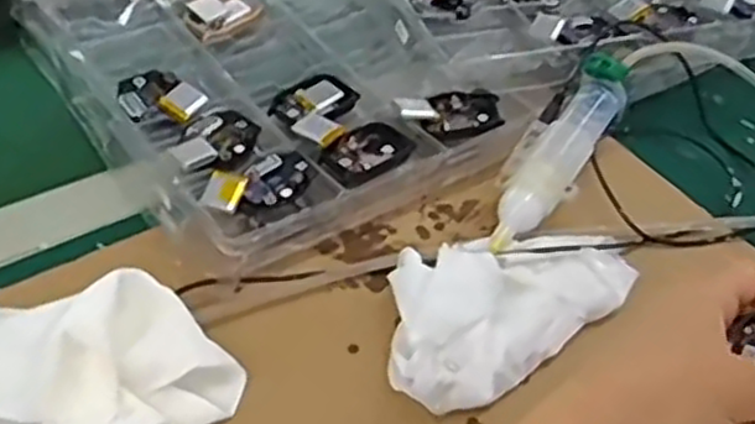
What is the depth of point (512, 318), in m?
0.419
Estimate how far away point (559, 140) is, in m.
0.469
